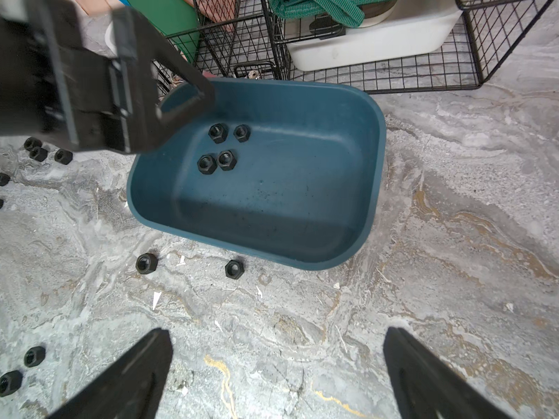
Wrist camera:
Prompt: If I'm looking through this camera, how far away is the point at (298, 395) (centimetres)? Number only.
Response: 22.0

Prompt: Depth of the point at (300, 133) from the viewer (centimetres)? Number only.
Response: 29.8

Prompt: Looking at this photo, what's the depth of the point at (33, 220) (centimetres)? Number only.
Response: 35.5

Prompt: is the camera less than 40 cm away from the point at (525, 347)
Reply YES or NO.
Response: YES

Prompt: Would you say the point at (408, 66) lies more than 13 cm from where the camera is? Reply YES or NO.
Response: YES

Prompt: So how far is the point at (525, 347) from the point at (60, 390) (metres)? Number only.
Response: 0.470

